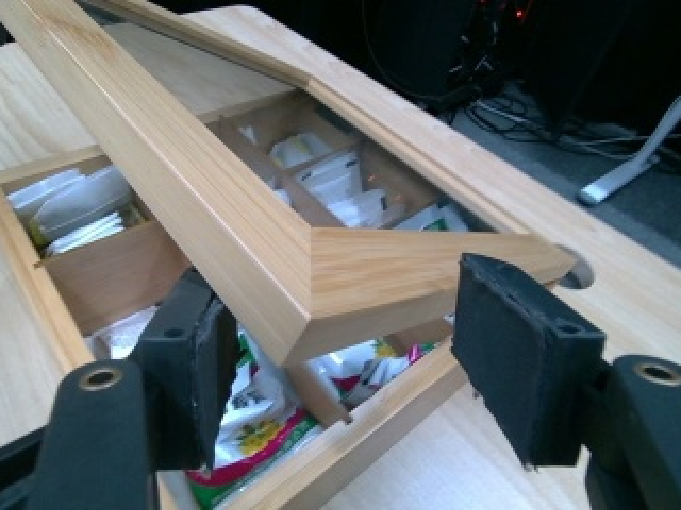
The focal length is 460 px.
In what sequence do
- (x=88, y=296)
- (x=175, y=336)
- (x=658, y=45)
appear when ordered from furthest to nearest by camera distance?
(x=658, y=45) → (x=88, y=296) → (x=175, y=336)

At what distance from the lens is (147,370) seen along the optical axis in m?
0.066

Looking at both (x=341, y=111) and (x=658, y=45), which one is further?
(x=658, y=45)

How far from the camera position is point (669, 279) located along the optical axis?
1.277 feet

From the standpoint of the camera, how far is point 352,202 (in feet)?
1.016

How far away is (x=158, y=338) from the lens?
0.066 metres

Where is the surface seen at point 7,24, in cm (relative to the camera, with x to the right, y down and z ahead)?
(-11.7, -8.1, 15.4)

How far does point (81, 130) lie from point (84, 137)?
0.011 m

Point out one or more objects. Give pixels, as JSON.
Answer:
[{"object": "lid", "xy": [207, 202]}]

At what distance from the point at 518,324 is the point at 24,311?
0.291m

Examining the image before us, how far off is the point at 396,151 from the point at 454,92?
1587mm

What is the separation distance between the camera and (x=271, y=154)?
13.55 inches

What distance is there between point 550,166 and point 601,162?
0.773 ft

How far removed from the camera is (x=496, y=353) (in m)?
0.083

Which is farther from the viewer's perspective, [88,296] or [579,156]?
[579,156]

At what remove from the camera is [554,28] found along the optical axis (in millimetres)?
1735

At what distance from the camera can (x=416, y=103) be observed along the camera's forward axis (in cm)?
173.2

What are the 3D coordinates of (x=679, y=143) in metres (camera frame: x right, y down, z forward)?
(1.269, -0.419, 1.819)
